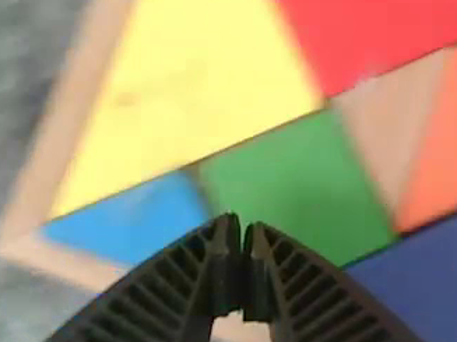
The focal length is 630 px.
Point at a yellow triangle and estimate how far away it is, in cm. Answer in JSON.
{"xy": [185, 73], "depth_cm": 15.7}
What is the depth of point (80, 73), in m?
0.155
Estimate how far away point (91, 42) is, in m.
0.156
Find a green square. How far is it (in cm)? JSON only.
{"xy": [298, 186], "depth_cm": 15.4}
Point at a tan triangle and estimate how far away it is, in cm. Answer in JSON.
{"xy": [393, 129], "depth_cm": 15.9}
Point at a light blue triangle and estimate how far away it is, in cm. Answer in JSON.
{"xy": [129, 219], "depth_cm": 15.2}
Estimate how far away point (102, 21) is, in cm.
15.6
